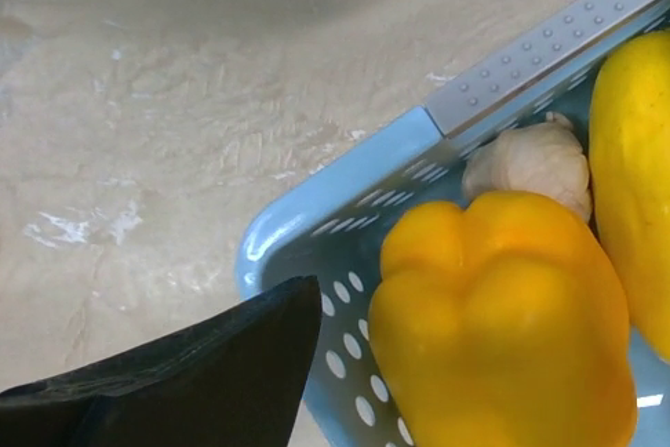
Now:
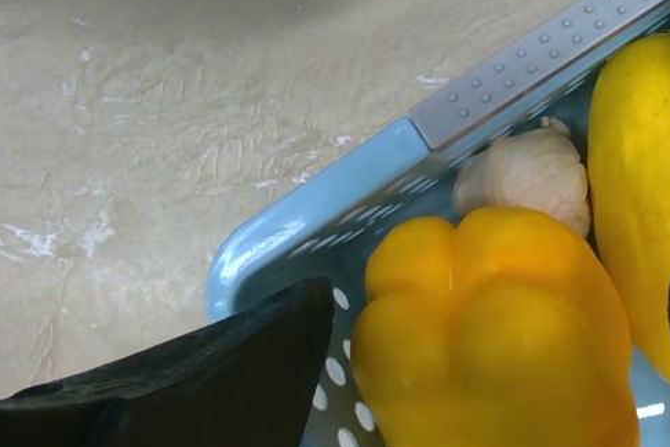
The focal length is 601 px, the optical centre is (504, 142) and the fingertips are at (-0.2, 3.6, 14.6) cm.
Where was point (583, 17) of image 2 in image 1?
[584, 13]
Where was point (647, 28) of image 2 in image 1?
[644, 26]
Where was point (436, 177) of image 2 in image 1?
[446, 166]
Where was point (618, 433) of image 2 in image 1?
[617, 409]
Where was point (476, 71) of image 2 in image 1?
[484, 63]
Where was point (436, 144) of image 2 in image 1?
[447, 130]
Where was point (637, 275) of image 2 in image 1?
[635, 257]
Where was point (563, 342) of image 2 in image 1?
[563, 315]
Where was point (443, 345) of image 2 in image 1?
[454, 319]
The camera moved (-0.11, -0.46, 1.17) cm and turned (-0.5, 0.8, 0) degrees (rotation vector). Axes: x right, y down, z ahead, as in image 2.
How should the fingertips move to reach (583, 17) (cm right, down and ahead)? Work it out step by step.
Match in image 1: (584, 13)
Lens distortion: small
Corrected for the turn = (584, 13) rotated by (0.5, -0.8, 0) degrees = (576, 8)
Parallax in y = 8 - 17 = -9 px, too small to triangulate
Estimated depth: about 14.2 cm
Right of the camera = (x - centre x) * depth / focal length = (583 - 504) * 14.2 / 601 = 1.9 cm
Down from the camera = (y - centre y) * depth / focal length = (17 - 142) * 14.2 / 601 = -3.0 cm
Offset = (right, down, depth) - fingertips = (1.9, -3.0, 14.2) - (-0.2, 3.6, 14.6) = (2.1, -6.6, -0.4) cm
Is that point where the fingertips would close? no
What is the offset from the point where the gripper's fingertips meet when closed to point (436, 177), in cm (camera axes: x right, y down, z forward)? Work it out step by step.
Match in image 1: (446, 166)
Lens distortion: small
Corrected for the turn = (446, 166) rotated by (0.5, -0.8, 0) degrees = (438, 161)
Parallax in y = 161 - 177 = -16 px
Pixels from centre = 161 - 142 = 19 px
Depth = (focal length * move down - pixels from centre * move ahead) / parallax = (601 * (-0.46) - 19 * 1.17) / (-16) = (-276.46 - 22.23) / (-16) = -298.69 / (-16) = 18.7 cm
Right of the camera = (x - centre x) * depth / focal length = (436 - 504) * 18.7 / 601 = -2.1 cm
Down from the camera = (y - centre y) * depth / focal length = (177 - 142) * 18.7 / 601 = 1.1 cm
Offset = (right, down, depth) - fingertips = (-2.1, 1.1, 18.7) - (-0.2, 3.6, 14.6) = (-1.9, -2.5, 4.1) cm
Is that point where the fingertips would close? no
